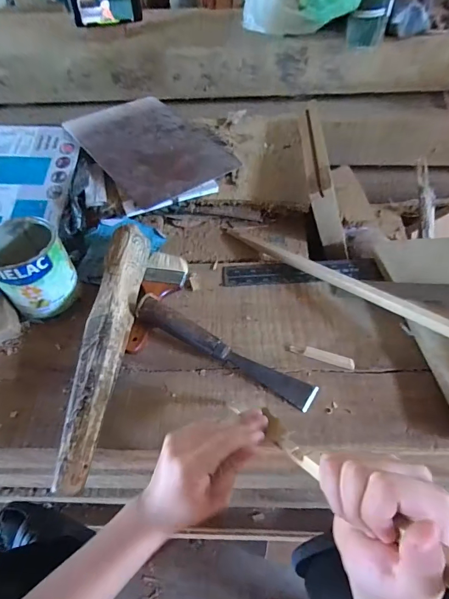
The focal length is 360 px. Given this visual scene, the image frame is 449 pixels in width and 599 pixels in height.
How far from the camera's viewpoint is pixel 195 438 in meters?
0.312

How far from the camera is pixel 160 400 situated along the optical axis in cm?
42.9

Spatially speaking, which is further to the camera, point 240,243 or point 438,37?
point 438,37

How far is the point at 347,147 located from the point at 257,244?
512 mm

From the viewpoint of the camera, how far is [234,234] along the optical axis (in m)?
0.622

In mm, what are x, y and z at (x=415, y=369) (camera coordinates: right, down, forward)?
(239, 90, 443)

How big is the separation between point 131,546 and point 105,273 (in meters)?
0.348

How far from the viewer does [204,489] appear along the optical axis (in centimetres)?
29.7

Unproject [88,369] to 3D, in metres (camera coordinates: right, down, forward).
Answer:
(-0.162, 0.085, 0.413)

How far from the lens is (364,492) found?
0.205 m

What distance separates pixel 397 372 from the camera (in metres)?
0.444

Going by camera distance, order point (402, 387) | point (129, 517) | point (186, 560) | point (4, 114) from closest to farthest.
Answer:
point (129, 517) < point (402, 387) < point (186, 560) < point (4, 114)

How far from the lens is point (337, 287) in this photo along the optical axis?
53.3 centimetres

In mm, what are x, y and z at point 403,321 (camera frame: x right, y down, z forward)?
(243, 33, 491)

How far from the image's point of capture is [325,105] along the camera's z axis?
936 millimetres

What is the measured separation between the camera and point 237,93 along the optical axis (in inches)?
37.74

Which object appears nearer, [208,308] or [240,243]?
[208,308]

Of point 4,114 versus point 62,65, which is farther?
point 4,114

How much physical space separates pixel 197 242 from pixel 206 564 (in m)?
0.769

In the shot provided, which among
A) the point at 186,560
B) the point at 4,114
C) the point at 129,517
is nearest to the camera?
the point at 129,517

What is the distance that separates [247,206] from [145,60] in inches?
22.73

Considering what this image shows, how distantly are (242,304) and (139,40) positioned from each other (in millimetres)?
766

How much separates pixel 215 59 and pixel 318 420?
87.7 centimetres
